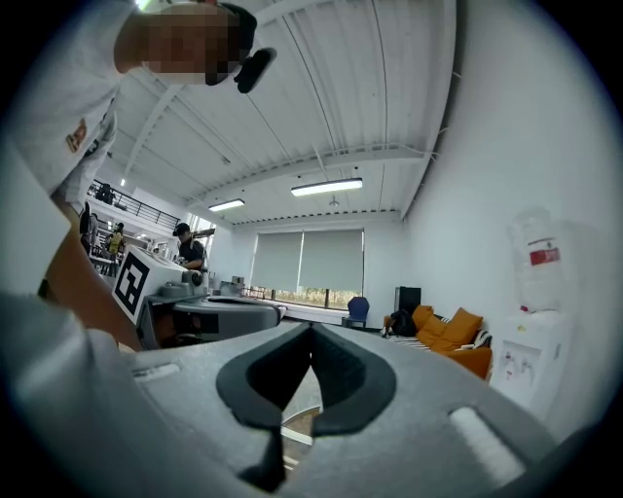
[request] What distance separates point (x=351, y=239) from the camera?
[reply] 389.2 centimeters or so.
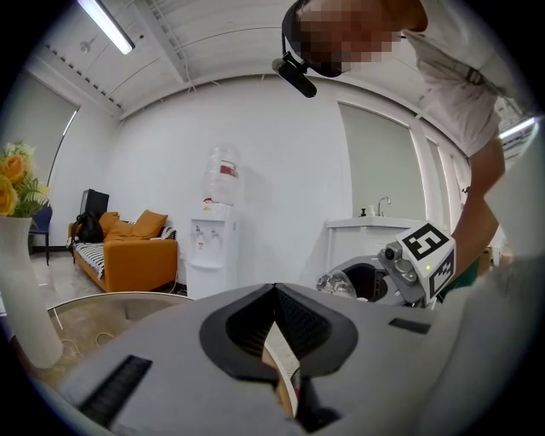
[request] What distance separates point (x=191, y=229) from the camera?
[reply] 77.4 centimeters or so.
